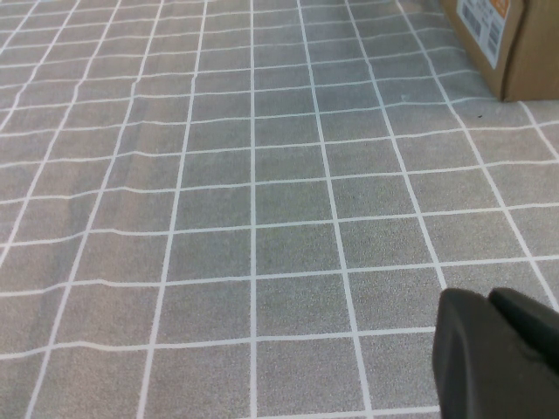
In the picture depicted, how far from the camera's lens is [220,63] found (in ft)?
1.506

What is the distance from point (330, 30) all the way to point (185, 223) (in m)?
0.270

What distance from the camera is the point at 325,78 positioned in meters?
0.427

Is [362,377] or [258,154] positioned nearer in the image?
[362,377]

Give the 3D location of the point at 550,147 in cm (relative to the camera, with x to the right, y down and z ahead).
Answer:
(17.5, -4.7, 34.2)

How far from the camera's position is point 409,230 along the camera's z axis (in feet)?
0.976

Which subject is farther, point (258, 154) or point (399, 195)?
point (258, 154)

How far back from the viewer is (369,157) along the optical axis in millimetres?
348

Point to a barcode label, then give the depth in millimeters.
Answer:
(493, 40), 384 millimeters

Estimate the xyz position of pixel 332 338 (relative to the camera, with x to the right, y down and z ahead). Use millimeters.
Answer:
(26, 55, 250)

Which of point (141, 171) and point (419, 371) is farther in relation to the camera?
point (141, 171)

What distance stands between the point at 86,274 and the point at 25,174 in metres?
0.113

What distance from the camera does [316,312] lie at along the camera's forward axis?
0.261 metres

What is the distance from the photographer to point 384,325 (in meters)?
0.253

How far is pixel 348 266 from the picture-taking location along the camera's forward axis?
281mm

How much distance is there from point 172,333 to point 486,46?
311 mm

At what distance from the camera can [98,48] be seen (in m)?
0.495

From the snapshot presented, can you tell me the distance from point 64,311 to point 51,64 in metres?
0.292
